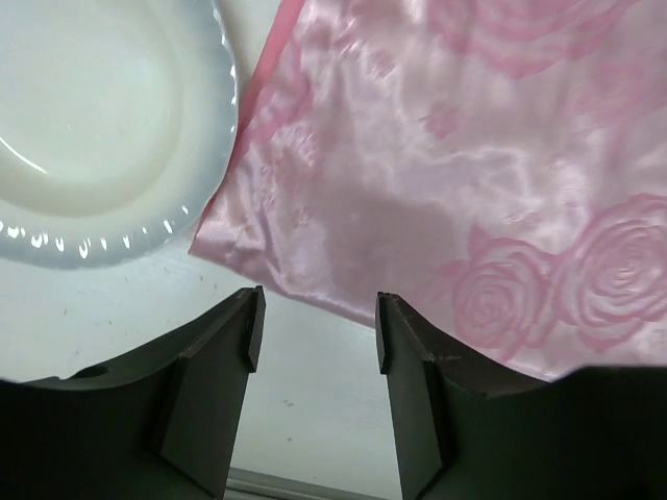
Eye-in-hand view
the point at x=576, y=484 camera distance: 3.5 cm.
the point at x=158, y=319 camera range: 31.1 cm.
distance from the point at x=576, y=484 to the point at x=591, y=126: 31.6 cm.
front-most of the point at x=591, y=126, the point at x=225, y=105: The point at x=225, y=105.
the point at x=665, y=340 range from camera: 35.8 cm.
